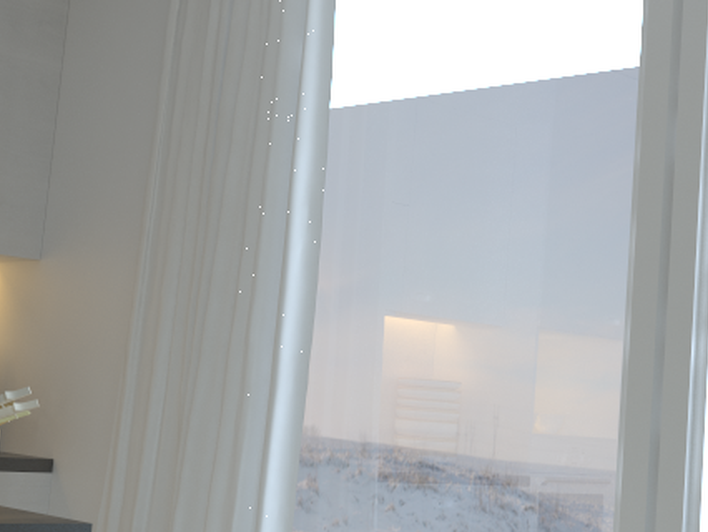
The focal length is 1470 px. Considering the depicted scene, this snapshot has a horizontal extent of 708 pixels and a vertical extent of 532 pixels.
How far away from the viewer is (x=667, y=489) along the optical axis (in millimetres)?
2911

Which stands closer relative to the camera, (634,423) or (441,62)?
(634,423)

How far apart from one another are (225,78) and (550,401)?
4.31ft

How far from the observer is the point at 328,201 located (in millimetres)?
3824

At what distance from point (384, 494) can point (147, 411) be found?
2.50 ft

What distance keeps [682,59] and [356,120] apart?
1028 millimetres

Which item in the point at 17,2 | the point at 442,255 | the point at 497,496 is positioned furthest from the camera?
the point at 17,2

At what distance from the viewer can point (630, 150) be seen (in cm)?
312

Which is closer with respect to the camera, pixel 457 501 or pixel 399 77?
pixel 457 501

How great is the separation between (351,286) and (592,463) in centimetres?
88

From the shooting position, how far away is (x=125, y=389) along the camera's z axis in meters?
4.08

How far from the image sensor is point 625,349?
305 centimetres

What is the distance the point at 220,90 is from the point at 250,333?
71 cm

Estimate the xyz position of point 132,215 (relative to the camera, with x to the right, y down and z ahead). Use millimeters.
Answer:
(-644, -149, 4313)

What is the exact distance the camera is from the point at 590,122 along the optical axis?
10.5ft

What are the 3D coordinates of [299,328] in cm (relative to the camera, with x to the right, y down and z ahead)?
(-13, 15, 364)

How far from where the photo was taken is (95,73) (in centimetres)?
456

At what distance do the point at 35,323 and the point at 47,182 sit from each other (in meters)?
0.44

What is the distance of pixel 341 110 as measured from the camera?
12.6 feet

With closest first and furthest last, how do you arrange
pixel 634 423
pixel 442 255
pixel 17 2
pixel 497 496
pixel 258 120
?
pixel 634 423, pixel 497 496, pixel 442 255, pixel 258 120, pixel 17 2

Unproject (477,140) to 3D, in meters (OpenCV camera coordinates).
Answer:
(0.29, -0.30, 3.45)

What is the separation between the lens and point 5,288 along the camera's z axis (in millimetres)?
4789

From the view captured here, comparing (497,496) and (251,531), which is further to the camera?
(251,531)
